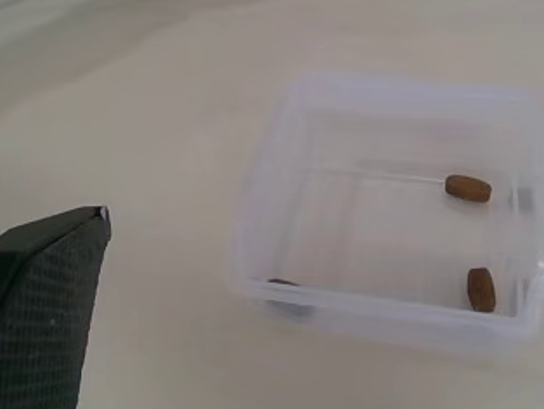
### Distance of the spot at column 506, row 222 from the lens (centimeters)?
About 27.3 cm from the camera.

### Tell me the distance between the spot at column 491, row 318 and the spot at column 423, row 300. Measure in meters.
0.034 m or so.

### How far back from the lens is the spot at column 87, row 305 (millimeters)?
The camera is 93 mm from the spot at column 87, row 305.

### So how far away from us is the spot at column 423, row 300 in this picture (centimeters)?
It's 24.6 cm away.

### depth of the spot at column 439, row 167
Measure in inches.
Maybe 11.7 in.

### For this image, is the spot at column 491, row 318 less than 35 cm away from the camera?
yes

